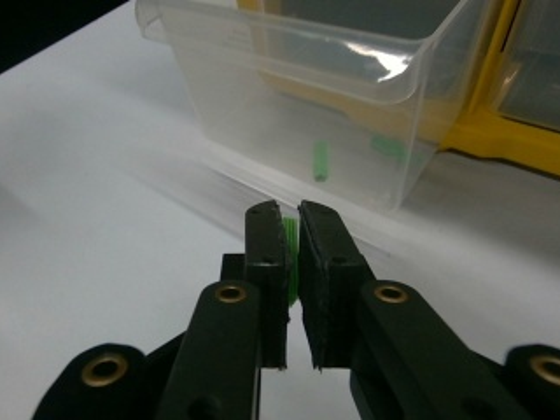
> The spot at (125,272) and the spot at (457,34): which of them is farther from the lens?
spot at (125,272)
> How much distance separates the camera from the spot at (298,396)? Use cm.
14.7
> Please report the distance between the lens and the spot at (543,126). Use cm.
18.9
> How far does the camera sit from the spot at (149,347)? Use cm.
16.6
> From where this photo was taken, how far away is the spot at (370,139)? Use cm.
14.2
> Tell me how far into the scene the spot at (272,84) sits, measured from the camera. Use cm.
15.1
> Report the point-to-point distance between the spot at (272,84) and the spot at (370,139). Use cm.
4.4
